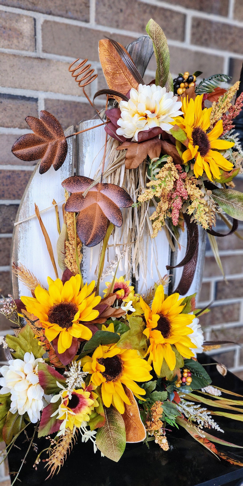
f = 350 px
- For the copper wire coil at [82, 72] and pixel [17, 179], which is farther from the camera?
- pixel [17, 179]
- Checking: how far is the yellow sunflower at [167, 329] from my camera right now?
- about 0.497 m
- the camera and pixel [114, 14] more than 0.3 m apart?
- yes
- Q: distance between pixel [124, 253] and the yellow sunflower at [167, 329]?
- about 0.129 m
- How far is pixel [118, 394] from me, looking through this camera?
- about 0.452 m
- What's the straight distance from the copper wire coil at [82, 72] over to pixel [118, 394]?
- about 0.434 m
